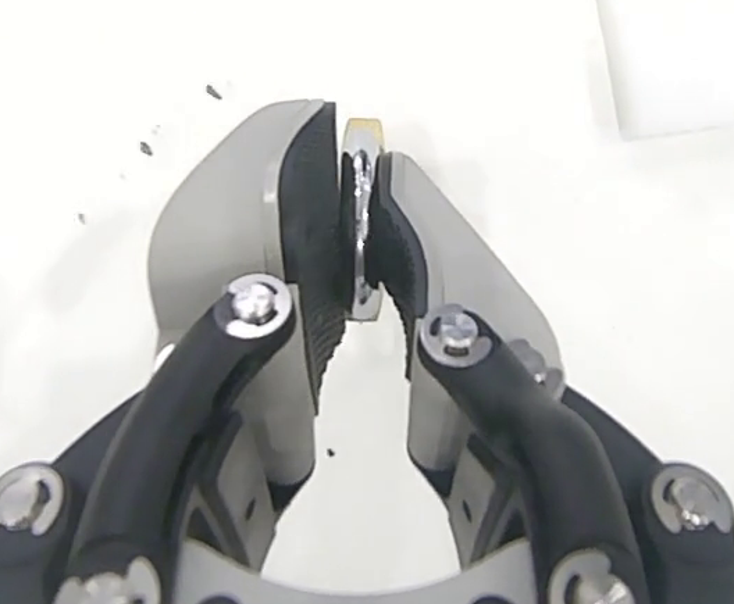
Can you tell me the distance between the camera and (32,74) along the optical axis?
0.556ft

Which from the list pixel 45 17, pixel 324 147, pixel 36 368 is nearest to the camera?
pixel 324 147

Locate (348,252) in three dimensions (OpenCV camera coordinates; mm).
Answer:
(-3, -9, 117)

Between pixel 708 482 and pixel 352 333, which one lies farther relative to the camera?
pixel 352 333

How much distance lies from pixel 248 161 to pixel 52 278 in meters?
0.108

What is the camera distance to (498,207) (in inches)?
7.25

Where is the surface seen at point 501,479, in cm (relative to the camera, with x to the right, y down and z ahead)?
(1.6, 2.0, 8.2)

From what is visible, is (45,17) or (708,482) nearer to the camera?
(708,482)

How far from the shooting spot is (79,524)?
0.073m

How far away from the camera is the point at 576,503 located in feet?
0.244

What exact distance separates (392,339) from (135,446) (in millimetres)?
119

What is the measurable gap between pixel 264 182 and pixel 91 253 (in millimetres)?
104

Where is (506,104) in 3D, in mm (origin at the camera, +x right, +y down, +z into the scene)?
(39, -54, 178)

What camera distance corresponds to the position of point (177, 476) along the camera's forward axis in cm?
7.6

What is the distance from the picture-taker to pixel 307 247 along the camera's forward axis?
103 mm

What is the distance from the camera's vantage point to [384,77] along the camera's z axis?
0.174 metres

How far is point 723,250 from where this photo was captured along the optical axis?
0.191 m

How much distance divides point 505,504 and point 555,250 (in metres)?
0.118

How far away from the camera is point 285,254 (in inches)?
3.81

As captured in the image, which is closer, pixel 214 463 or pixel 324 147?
pixel 214 463

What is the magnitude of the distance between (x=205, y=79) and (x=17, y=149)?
5.4 centimetres

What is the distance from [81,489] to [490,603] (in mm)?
47

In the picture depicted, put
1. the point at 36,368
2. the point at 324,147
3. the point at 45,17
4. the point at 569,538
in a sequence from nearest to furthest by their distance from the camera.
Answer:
the point at 569,538
the point at 324,147
the point at 45,17
the point at 36,368
